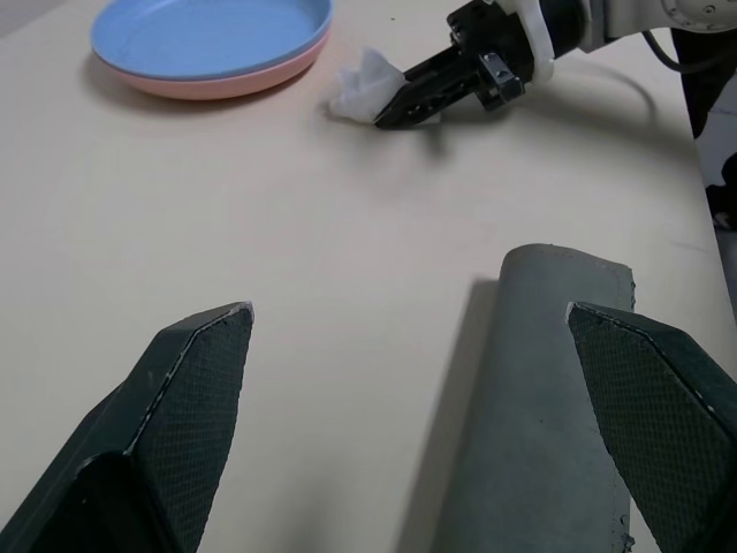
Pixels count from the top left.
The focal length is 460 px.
[INFO] measured depth of the point at column 654, row 513: 0.071 m
[INFO] farther from camera (the point at column 418, row 494 vs the point at column 207, row 403): The point at column 418, row 494
[INFO] closest between the point at column 355, row 381 and the point at column 382, row 90: The point at column 355, row 381
[INFO] the point at column 141, row 19 range from camera: 0.412 m
